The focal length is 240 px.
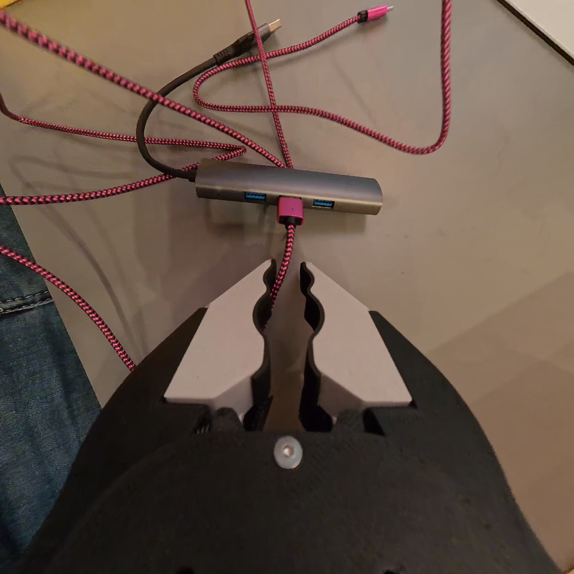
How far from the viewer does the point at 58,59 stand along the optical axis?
0.192 meters

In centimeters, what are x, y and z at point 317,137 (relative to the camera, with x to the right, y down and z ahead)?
(2.3, -11.0, 17.6)

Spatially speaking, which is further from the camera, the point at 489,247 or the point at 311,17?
the point at 311,17

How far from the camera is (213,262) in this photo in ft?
0.525

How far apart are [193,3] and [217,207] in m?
0.186

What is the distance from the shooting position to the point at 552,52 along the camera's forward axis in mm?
186

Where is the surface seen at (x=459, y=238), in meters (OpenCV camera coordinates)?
(0.114, -0.032, 0.160)

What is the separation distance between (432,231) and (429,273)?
29 mm

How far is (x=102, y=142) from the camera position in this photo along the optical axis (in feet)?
0.583

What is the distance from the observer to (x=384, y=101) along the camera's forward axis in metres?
0.181

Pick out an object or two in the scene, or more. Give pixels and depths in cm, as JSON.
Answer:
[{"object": "small pink plug", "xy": [374, 12], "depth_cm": 18.8}, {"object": "denim leg", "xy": [31, 388], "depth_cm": 17.6}, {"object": "USB plug", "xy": [270, 26], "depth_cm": 18.8}, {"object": "grey USB hub", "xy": [287, 183], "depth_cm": 14.1}]

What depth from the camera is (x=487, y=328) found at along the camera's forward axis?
0.149 meters

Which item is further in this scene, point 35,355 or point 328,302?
point 35,355

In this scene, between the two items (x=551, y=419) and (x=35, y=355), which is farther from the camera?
(x=35, y=355)

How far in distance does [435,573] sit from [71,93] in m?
0.309

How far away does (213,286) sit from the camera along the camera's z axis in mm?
157

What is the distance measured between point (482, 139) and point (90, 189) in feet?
0.925

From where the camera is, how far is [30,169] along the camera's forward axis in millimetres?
174
